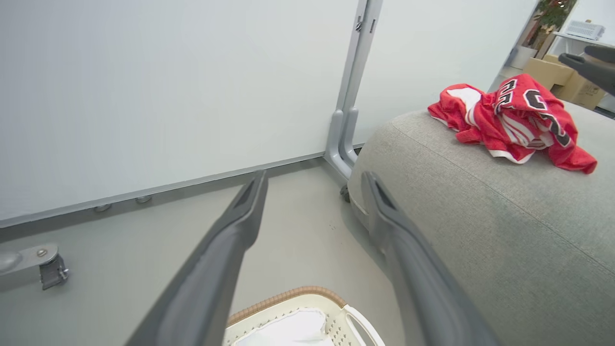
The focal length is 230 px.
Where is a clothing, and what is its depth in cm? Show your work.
Location: (514, 120)
Opposite edges: (508, 159), (521, 74)
Apparent size = √((521 - 508)² + (159 - 74)²) = 86 px
Physical size ≈ 14.1 cm
Distance = focal length · physical size / apparent size = 230 · 14.1 / 86 = 37.7 cm
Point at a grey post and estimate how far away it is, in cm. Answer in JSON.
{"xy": [348, 95], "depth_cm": 74.3}
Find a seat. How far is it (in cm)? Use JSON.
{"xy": [481, 216], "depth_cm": 35.4}
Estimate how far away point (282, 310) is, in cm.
36.3
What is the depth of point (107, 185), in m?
0.512
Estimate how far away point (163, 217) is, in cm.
60.0
